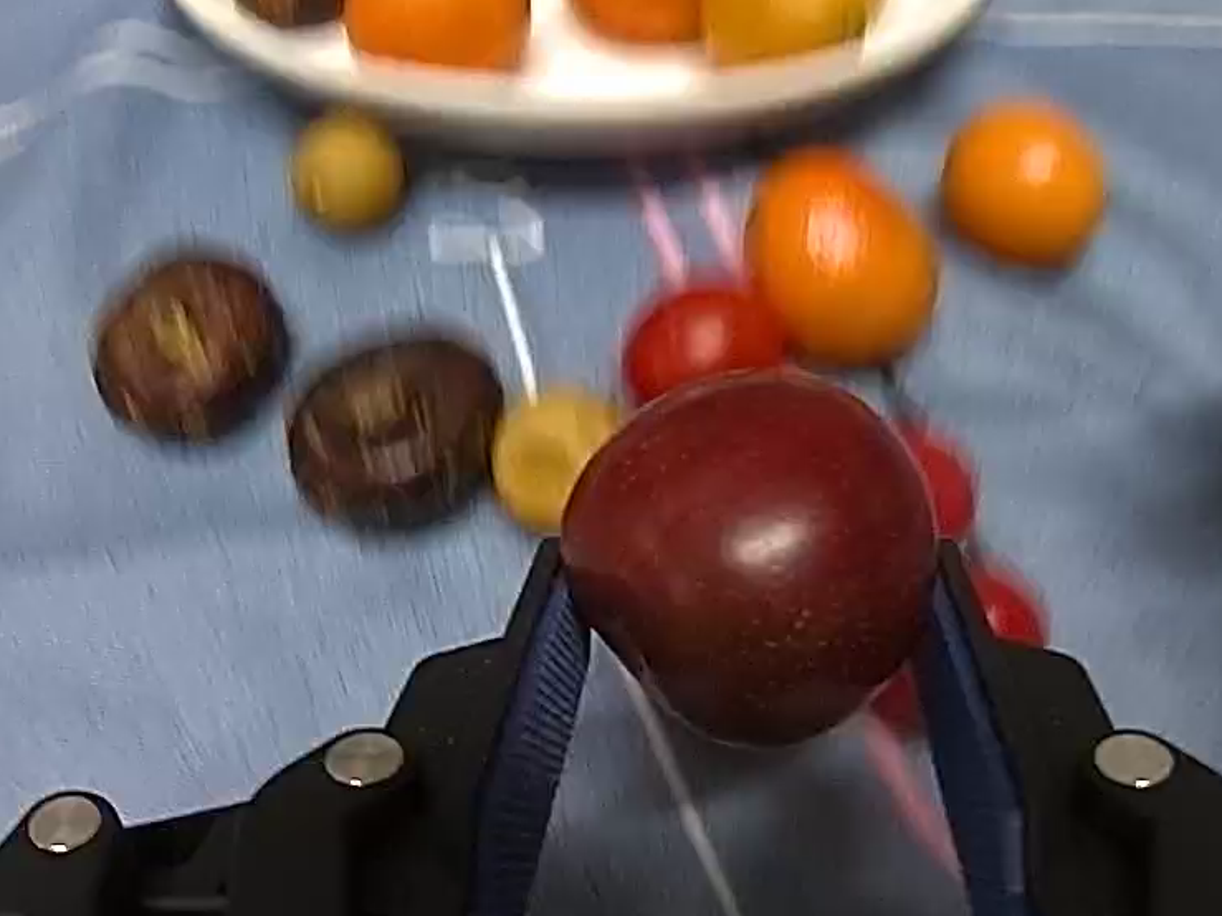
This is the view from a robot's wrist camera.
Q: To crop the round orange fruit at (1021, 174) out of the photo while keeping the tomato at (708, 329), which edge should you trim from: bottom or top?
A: top
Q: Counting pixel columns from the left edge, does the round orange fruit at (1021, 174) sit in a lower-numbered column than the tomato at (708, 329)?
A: no
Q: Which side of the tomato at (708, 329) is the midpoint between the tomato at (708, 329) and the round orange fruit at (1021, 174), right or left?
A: right
